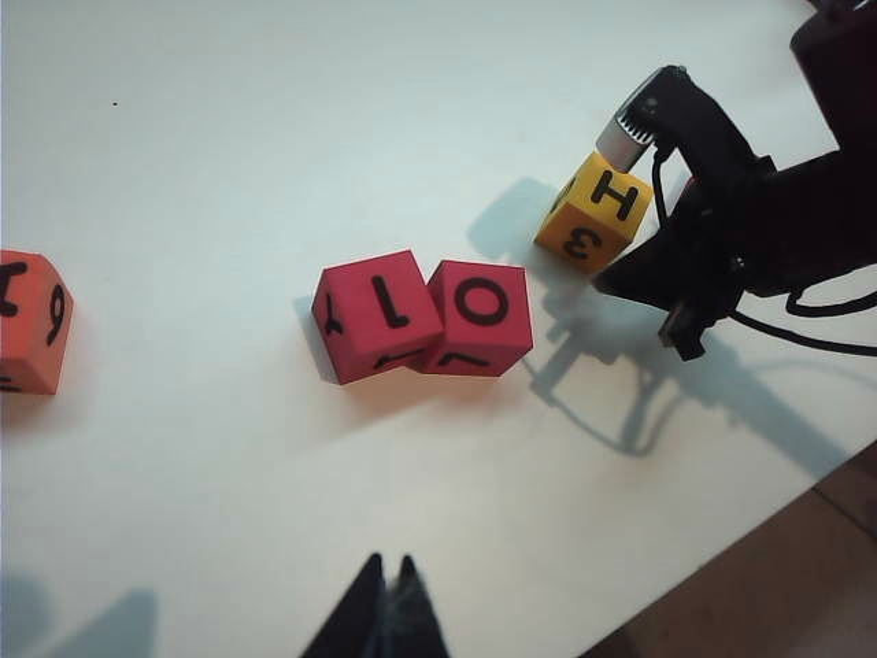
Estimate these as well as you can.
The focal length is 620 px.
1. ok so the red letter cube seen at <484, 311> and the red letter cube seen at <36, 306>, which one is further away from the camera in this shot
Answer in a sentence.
The red letter cube seen at <484, 311> is deeper.
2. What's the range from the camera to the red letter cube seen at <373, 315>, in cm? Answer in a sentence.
The camera is 31.6 cm from the red letter cube seen at <373, 315>.
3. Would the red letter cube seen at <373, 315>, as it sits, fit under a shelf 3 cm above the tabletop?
No.
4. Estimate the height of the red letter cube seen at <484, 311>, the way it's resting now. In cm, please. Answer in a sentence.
It's 5.1 cm tall.
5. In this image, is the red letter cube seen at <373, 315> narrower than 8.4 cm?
Yes.
